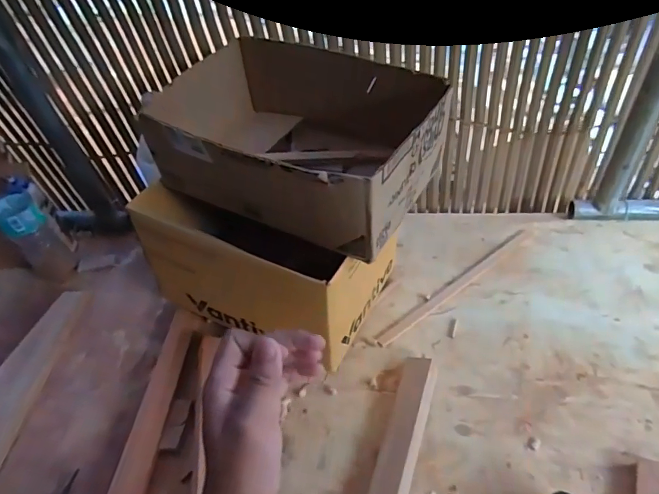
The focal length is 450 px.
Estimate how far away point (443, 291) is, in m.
0.853
